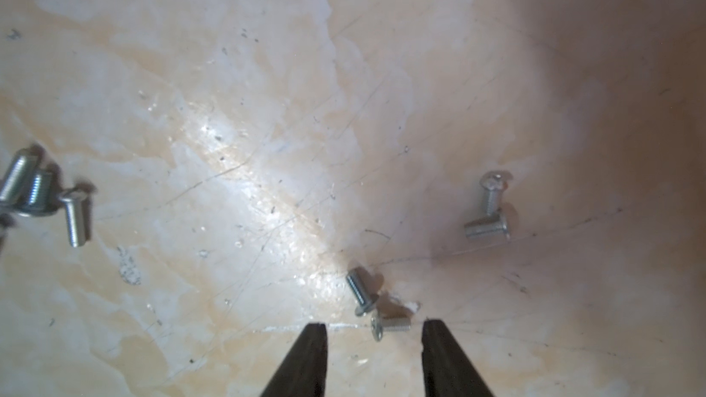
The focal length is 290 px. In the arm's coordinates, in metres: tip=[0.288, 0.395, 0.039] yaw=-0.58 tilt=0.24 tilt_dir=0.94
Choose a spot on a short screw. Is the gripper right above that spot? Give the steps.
Short screw: at (72, 197)
Spot straight below the gripper: (370, 299)
Offset right in the image ≈ -0.111 m
Offset up in the image ≈ 0.041 m
Image right, in the arm's axes = (cos(yaw), sin(yaw)) = (cos(-0.58), sin(-0.58)) = (0.836, -0.548)
Image up, in the arm's axes = (-sin(yaw), cos(yaw)) = (0.548, 0.836)
Move = offset right · image right + offset up · image up = -0.111 · (0.836, -0.548) + 0.041 · (0.548, 0.836) = (-0.070, 0.095) m
Goal = tip + move = (0.288, 0.395) + (-0.070, 0.095) = (0.218, 0.490) m
Length of the move = √((-0.070)² + 0.095²) = 0.118 m
Lined up (within 0.02 m)? 0.118 ≥ 0.02, so no
